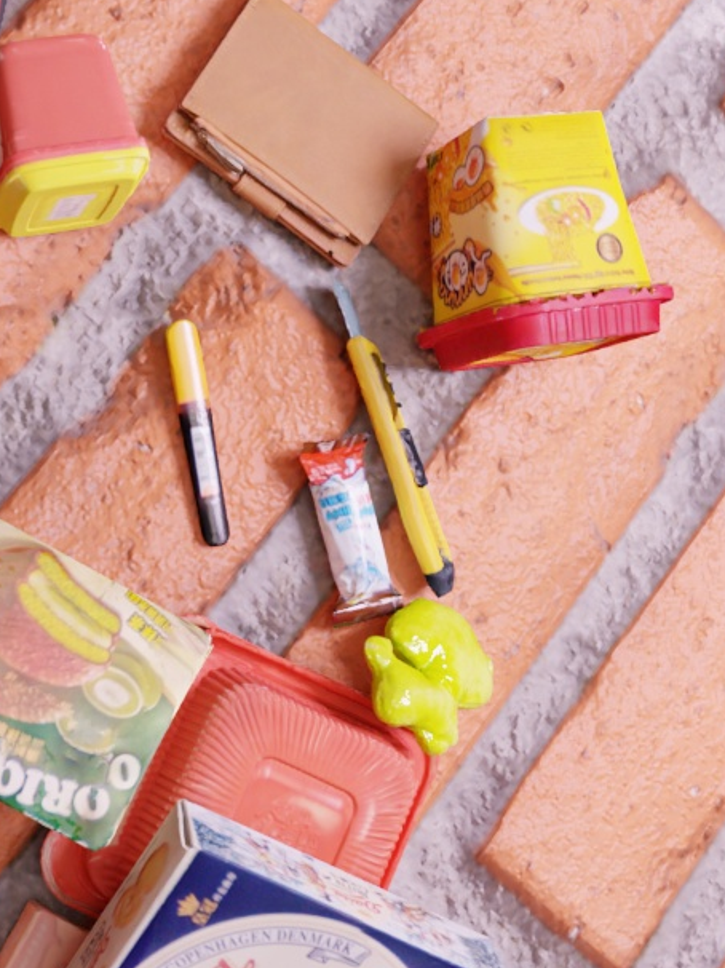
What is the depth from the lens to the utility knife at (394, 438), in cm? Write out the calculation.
Opposite edges: (341, 284), (442, 596)
Physical size across the line of sight ≈ 18.3 cm
Size in the image = √((442 − 341)² + (596 − 284)²) = 328 px
Focal length ≈ 1470 px
Distance from the camera = focal length × physical size ÷ size in the image = 1470 × 18.3 ÷ 328 = 82.0 cm
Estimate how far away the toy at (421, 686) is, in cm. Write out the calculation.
Opposite edges: (389, 619), (489, 700)
Physical size across the line of sight ≈ 7.0 cm
Size in the image = √((489 − 389)² + (700 − 619)²) = 129 px
Distance from the camera = focal length × physical size ÷ size in the image = 1470 × 7.0 ÷ 129 = 79.8 cm
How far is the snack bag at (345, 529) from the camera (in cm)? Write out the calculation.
Opposite edges: (329, 440), (370, 618)
Physical size across the line of sight ≈ 10.0 cm
Size in the image = √((370 − 329)² + (618 − 440)²) = 183 px
Distance from the camera = focal length × physical size ÷ size in the image = 1470 × 10.0 ÷ 183 = 80.3 cm
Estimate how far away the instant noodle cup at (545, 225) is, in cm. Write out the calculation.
Opposite edges: (541, 114), (541, 360)
Physical size across the line of sight ≈ 13.4 cm
Size in the image = 360 − 114 = 246 px
Distance from the camera = focal length × physical size ÷ size in the image = 1470 × 13.4 ÷ 246 = 80.1 cm
